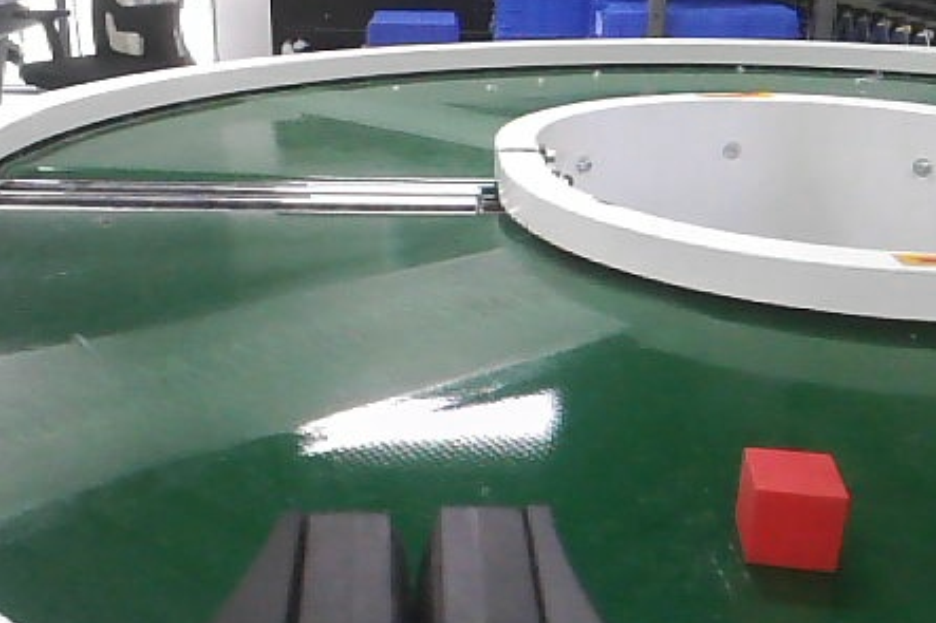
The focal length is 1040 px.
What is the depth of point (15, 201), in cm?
91.3
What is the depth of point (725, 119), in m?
1.196
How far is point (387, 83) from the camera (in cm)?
154.0
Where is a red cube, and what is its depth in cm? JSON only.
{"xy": [795, 505], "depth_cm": 40.6}
